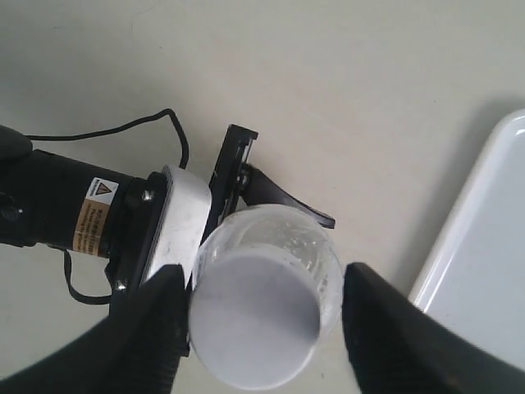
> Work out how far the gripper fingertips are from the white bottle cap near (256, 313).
The white bottle cap near (256, 313) is 0.4in away.
